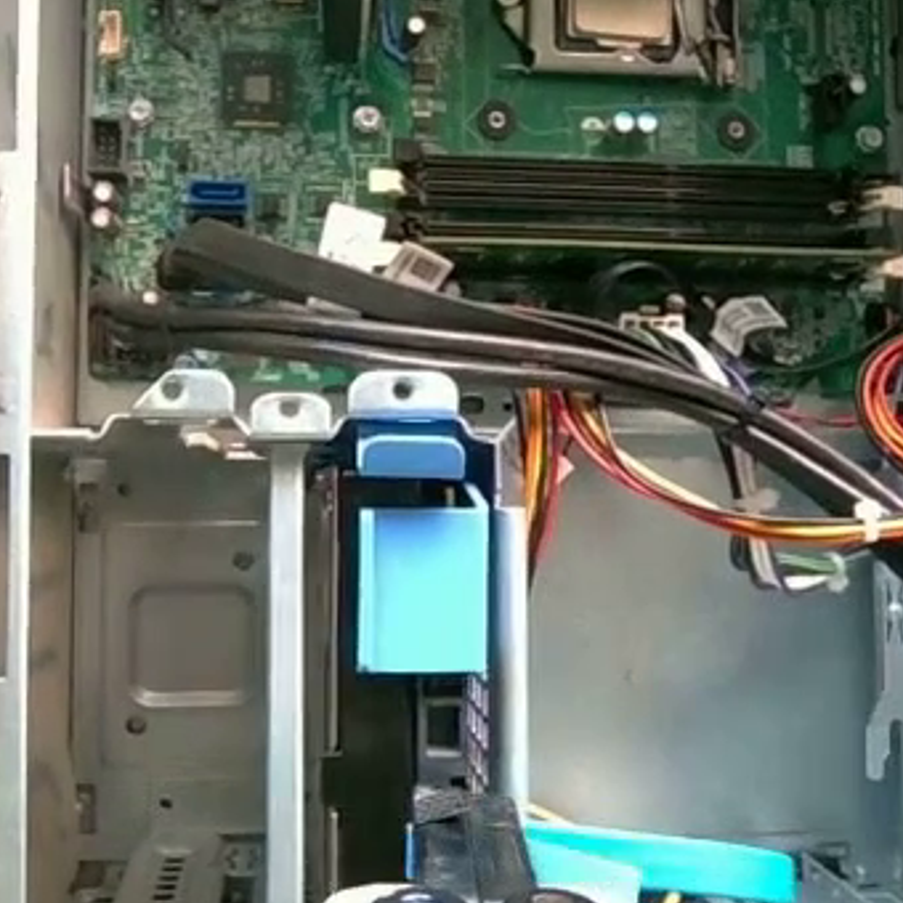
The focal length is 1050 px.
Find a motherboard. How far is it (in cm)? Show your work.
Position in the image: (548, 22)
Edges: (91, 70), (883, 70)
Size in pixels = 883 - 91 = 792 px
Real size ~ 24.4 cm
Distance from the camera = focal length * real size / size in pixels = 1050 * 24.4 / 792 = 32.3 cm
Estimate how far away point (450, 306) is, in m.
0.240
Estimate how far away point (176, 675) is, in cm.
31.2
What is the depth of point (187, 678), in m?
0.313
